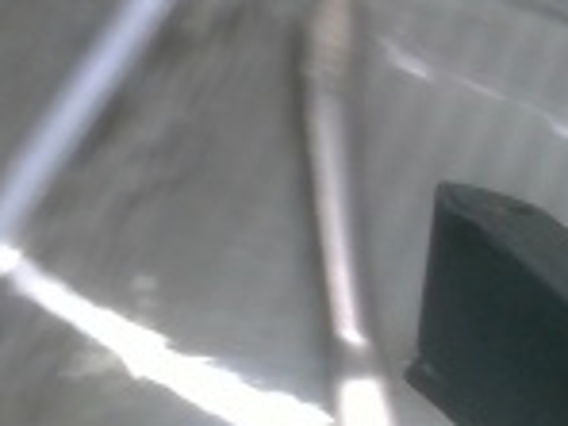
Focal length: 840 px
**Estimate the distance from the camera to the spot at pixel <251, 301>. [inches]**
Around 8.4 inches.

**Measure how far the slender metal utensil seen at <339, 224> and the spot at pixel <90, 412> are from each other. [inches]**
Around 3.1 inches.

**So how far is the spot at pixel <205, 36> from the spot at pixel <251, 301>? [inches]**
Around 2.7 inches.

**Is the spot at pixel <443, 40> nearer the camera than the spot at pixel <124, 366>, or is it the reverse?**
The spot at pixel <124, 366>.

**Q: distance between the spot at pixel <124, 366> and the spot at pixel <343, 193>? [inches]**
Around 2.9 inches.

